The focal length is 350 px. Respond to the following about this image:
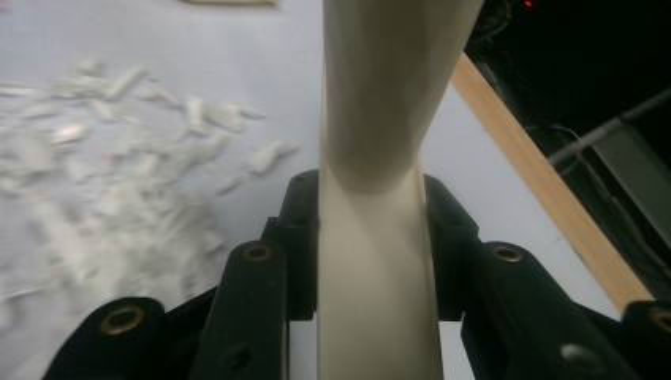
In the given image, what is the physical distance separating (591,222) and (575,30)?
1.37m

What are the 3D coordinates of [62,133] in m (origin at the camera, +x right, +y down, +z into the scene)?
(-0.147, -0.030, 0.184)

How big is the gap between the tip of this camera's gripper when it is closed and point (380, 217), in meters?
0.02

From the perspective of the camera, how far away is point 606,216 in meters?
1.41

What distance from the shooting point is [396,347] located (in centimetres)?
7.2

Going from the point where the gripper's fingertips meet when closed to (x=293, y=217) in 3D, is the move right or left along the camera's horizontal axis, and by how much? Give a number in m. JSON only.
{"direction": "left", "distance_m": 0.019}

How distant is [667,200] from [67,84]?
1.72 m

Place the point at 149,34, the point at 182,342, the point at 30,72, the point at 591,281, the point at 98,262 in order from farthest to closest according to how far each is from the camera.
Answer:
1. the point at 591,281
2. the point at 149,34
3. the point at 30,72
4. the point at 98,262
5. the point at 182,342

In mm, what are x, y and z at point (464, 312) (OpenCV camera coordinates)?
(30, 28, 79)

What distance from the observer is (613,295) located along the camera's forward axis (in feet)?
1.05

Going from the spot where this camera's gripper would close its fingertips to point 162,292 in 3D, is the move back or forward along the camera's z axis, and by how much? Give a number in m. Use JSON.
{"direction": "forward", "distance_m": 0.055}

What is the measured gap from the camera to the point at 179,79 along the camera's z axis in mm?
230

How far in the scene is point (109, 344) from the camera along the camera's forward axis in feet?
0.17

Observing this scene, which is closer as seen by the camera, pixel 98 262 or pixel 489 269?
pixel 489 269

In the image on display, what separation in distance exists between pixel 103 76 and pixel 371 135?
20.5 centimetres

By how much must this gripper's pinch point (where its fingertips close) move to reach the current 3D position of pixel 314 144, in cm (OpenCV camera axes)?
(-2.4, -3.9, 13.7)

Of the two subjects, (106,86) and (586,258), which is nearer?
(106,86)

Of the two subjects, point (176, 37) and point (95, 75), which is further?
point (176, 37)

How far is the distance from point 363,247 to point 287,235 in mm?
19

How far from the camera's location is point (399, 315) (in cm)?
7.5

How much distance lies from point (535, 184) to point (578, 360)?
0.35 metres

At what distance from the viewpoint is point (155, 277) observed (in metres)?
0.17

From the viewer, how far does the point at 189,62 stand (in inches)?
9.44

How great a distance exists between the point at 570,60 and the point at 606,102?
0.724 ft

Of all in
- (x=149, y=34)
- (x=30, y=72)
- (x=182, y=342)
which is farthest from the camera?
(x=149, y=34)

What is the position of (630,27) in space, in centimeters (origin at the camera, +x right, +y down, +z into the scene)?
(105.2, -57.6, 121.8)

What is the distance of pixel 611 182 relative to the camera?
4.448 ft
